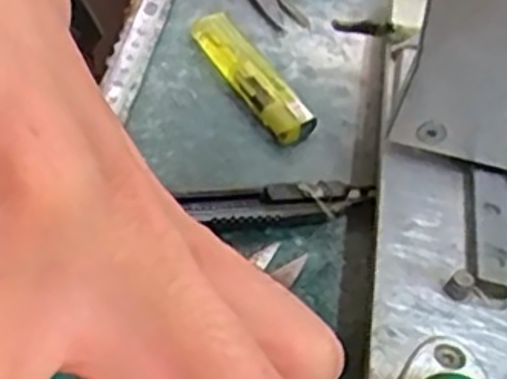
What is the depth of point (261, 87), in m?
0.371
